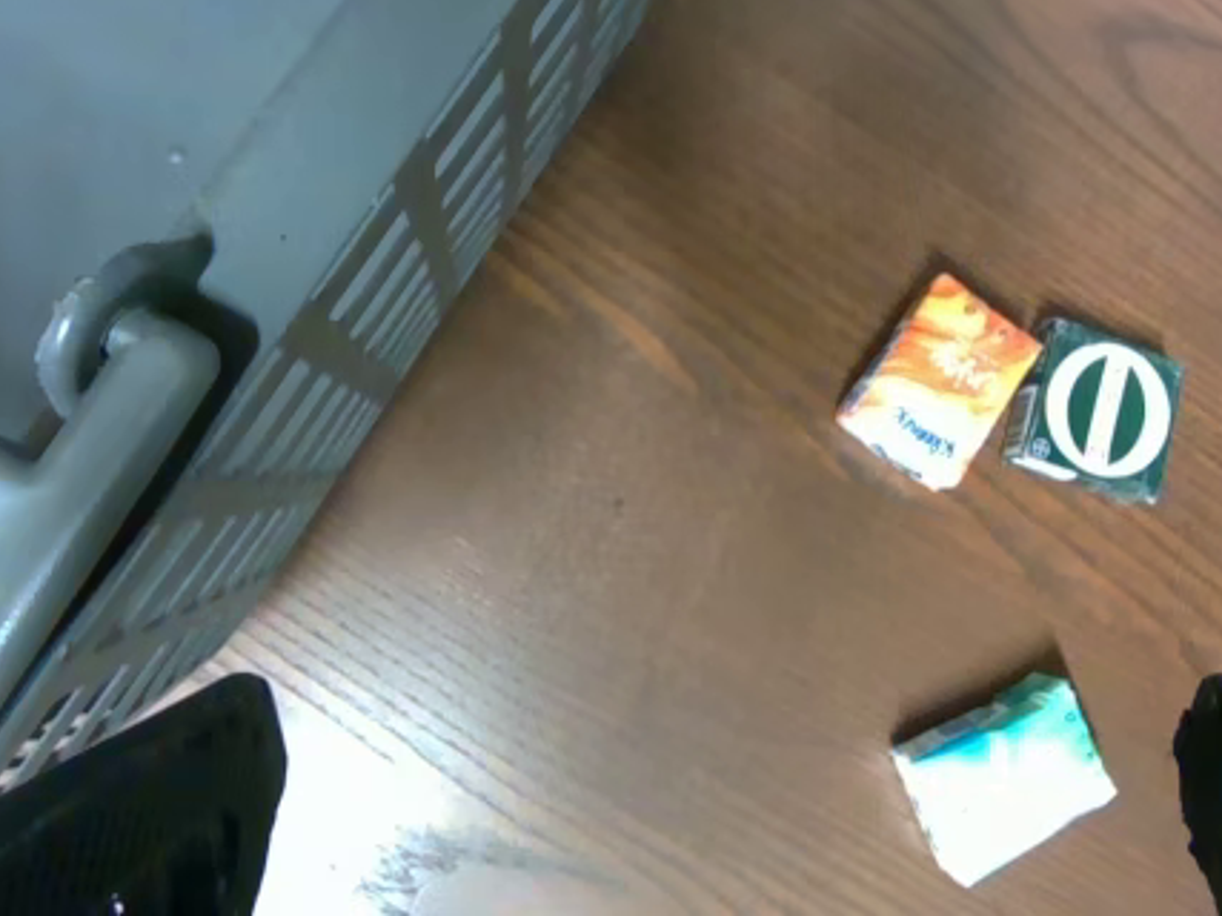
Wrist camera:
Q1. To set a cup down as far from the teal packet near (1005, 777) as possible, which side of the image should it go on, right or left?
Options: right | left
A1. left

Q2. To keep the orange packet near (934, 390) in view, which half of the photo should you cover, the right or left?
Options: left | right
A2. left

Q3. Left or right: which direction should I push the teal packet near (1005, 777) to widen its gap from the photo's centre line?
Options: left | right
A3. right

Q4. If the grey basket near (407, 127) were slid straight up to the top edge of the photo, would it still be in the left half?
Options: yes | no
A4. yes

